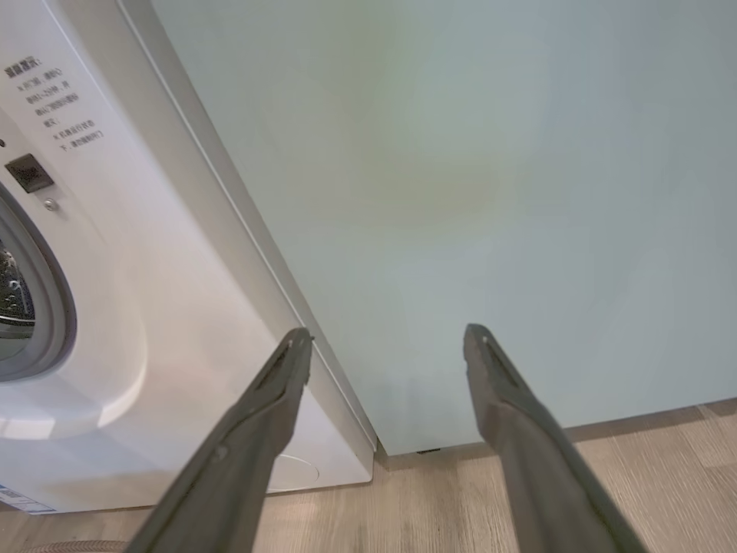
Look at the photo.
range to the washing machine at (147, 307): 293 millimeters
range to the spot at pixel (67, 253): 287 millimeters
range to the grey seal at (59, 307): 325 millimeters
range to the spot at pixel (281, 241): 259 millimeters
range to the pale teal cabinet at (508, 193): 236 millimeters
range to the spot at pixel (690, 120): 206 millimeters
